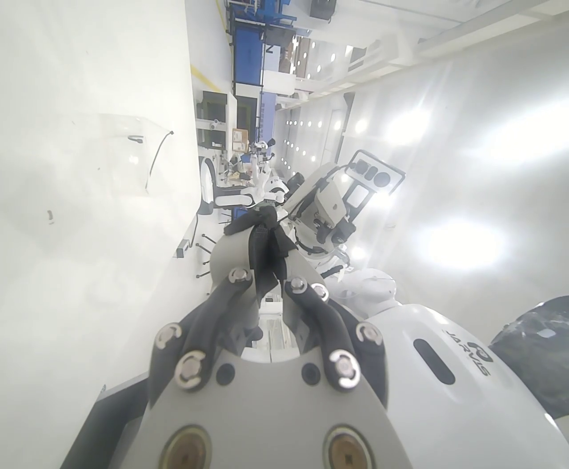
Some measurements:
Question: Depth order question: does the spot at pixel (198, 272) come after the spot at pixel (327, 118) going away from the camera? Answer yes or no.
Answer: No.

Question: What's the distance from my viewpoint to the spot at pixel (402, 144) (cm)?
Answer: ~418 centimeters.

Question: How far is the spot at pixel (92, 95) from where the picture was taken (cm)?
Answer: ~21 centimeters.

Question: Please identify which of the spot at pixel (473, 125) and the spot at pixel (111, 315) is nearest the camera.
Answer: The spot at pixel (111, 315).

Question: What distance separates the spot at pixel (460, 153) from the camera (cm)?
Answer: ~328 centimeters.

Question: If you measured straight from the spot at pixel (92, 95) to the spot at pixel (198, 272) with a ruler, what would you get (cm)?
Answer: ~331 centimeters.

